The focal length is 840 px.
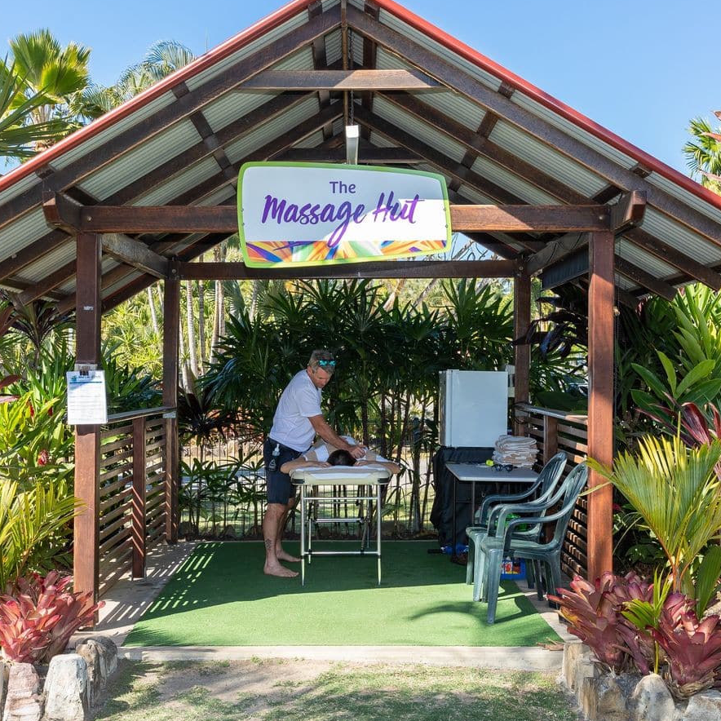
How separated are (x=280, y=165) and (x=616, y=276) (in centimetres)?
308

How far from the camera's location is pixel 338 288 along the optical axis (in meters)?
8.71

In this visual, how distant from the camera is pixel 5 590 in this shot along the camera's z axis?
4584mm

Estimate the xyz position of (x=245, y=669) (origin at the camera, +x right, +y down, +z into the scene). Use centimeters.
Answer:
(-63, 169, 462)

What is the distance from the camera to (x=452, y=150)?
6674 millimetres

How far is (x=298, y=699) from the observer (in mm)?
4195

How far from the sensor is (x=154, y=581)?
6430 mm

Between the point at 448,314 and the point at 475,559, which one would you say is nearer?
the point at 475,559

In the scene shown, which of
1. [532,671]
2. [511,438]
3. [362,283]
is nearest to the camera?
[532,671]

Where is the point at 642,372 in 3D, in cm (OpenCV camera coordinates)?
(192, 8, 577)

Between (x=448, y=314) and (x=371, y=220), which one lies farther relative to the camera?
(x=448, y=314)

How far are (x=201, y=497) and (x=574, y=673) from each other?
505 cm

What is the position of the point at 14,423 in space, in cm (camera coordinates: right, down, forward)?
(-250, 46, 604)

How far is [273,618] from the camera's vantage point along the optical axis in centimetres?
543

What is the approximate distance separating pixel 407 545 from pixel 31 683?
14.6ft

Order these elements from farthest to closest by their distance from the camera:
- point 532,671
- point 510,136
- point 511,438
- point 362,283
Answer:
point 362,283, point 511,438, point 510,136, point 532,671

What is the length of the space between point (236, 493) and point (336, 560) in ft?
5.89

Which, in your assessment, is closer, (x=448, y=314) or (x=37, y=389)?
(x=37, y=389)

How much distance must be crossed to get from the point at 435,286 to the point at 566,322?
3150cm

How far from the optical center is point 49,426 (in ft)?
20.3

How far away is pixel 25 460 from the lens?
5996 mm

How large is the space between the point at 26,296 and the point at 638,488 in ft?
15.9

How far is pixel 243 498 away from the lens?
849 centimetres
